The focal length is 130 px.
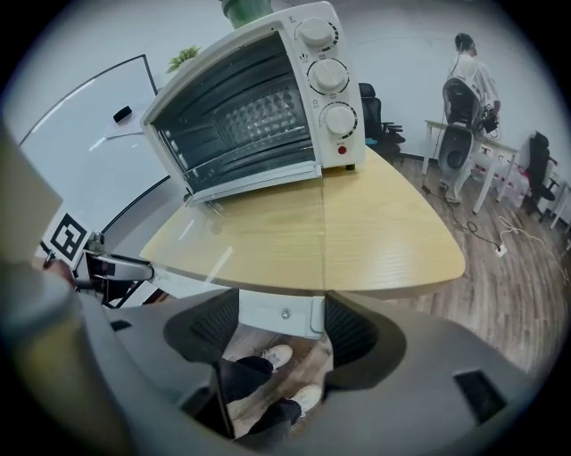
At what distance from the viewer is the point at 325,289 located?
9.7 centimetres

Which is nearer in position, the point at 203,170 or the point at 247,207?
the point at 247,207

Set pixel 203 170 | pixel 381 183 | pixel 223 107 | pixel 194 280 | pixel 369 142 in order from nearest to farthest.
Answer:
pixel 194 280, pixel 381 183, pixel 203 170, pixel 223 107, pixel 369 142

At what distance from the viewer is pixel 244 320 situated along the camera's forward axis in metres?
0.095

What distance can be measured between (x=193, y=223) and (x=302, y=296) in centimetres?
27.2

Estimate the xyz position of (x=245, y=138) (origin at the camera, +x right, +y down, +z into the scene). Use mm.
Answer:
(-134, -300, 419)

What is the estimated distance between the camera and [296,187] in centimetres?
23.0

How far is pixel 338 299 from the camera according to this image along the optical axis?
0.234ft

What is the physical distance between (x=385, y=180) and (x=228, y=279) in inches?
10.05

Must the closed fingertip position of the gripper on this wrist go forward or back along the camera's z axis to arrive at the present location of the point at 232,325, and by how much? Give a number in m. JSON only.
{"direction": "back", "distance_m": 0.034}

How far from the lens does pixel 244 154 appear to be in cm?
23.3

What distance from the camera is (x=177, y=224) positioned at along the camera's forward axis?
0.293m

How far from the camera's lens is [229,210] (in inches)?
9.66

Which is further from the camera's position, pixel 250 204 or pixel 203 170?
pixel 203 170

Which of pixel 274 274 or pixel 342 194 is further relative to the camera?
pixel 342 194

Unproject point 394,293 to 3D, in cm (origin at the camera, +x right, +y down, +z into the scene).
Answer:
(8.6, 5.5, 8.0)

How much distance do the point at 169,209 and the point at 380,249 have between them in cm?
133.9

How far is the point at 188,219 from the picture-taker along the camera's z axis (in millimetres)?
289

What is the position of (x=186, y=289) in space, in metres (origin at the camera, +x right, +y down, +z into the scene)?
(-0.119, 0.082, 0.133)

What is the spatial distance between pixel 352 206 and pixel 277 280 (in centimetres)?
12.4

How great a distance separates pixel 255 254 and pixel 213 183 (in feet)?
0.794

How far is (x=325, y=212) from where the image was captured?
0.162m

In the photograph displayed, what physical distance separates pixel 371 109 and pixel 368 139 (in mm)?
401

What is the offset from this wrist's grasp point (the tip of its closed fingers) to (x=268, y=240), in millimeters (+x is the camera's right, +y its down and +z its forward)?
(-10, -33, 50)

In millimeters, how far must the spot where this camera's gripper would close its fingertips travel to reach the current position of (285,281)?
10

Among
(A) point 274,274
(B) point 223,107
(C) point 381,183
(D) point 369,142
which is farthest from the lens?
(D) point 369,142

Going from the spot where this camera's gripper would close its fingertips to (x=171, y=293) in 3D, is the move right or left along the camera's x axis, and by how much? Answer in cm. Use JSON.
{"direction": "left", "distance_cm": 14.2}
